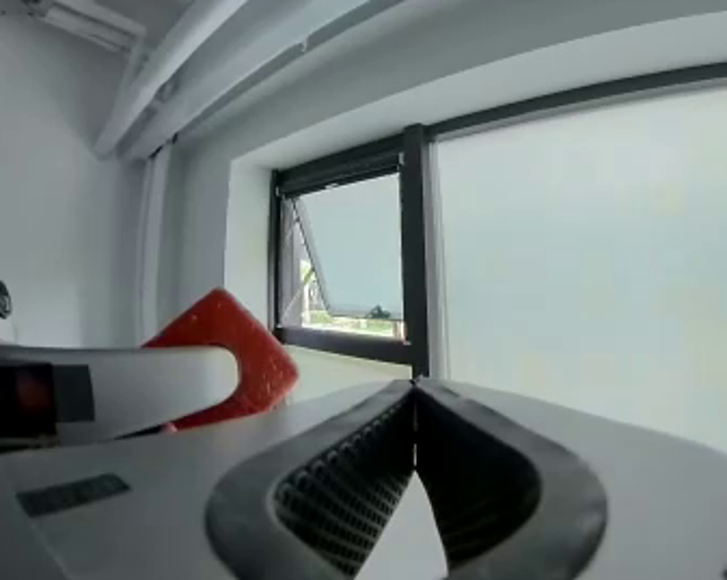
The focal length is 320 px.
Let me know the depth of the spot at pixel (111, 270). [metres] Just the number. 1.911
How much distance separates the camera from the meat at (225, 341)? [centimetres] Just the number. 15.9
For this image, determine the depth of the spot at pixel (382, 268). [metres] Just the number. 1.500
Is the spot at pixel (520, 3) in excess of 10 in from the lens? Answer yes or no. yes
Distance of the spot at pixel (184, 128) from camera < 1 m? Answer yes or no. no
